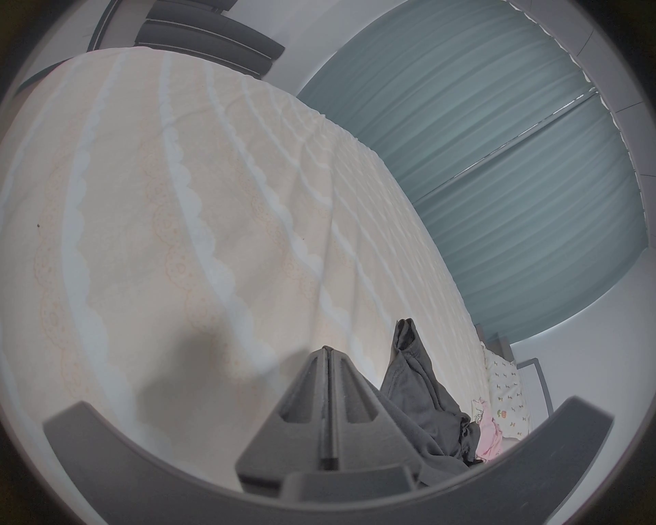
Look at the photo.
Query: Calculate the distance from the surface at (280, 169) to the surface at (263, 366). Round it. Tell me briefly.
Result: 0.20 m
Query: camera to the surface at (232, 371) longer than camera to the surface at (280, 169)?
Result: nope
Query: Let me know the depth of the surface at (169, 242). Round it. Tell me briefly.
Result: About 0.08 m.
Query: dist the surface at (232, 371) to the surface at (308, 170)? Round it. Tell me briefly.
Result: About 0.25 m apart.
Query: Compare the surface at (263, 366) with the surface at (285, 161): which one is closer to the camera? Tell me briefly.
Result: The nearer one is the surface at (263, 366).
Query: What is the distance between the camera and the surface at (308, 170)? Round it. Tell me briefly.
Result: The depth is 0.24 m.
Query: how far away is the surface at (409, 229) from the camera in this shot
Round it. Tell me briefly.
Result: Roughly 0.57 m from the viewpoint.
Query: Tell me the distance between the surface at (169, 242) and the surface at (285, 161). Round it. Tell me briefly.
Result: Roughly 0.18 m.
